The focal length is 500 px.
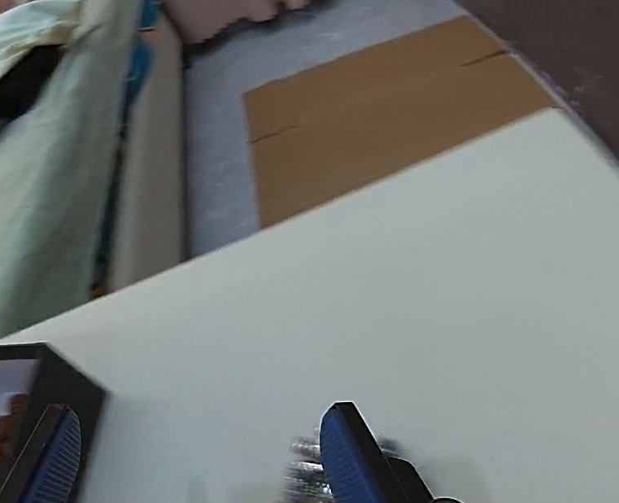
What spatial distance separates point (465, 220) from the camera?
260 mm

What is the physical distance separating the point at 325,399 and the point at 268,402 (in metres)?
0.029

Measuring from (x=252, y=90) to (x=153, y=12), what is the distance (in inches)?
14.29

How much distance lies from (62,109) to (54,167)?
0.140 metres

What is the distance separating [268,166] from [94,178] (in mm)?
513

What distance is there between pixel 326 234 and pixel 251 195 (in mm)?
768

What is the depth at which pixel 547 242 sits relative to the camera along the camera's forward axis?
0.767 feet

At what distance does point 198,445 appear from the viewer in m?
0.229

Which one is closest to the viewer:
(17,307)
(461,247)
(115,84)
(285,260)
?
(461,247)

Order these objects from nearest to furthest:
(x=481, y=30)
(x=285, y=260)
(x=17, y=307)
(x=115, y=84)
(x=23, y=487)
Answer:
(x=23, y=487)
(x=285, y=260)
(x=17, y=307)
(x=115, y=84)
(x=481, y=30)

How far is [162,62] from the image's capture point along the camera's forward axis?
1166 millimetres

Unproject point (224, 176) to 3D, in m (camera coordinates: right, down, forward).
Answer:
(-0.186, -0.170, 1.111)

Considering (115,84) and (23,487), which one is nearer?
(23,487)

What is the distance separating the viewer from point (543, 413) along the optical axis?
186 millimetres

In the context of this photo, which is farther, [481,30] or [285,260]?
[481,30]

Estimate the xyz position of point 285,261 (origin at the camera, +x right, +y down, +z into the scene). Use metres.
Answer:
(-0.014, 0.006, 0.287)

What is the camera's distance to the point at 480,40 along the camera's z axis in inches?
44.08

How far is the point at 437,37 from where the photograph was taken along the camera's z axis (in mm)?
1187

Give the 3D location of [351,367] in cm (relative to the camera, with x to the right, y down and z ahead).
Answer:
(2.1, 5.3, 23.1)

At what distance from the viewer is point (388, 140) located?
3.296ft

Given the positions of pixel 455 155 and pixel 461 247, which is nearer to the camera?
pixel 461 247

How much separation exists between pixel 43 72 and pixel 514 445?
2.603 ft

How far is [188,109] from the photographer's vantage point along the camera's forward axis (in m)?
1.370
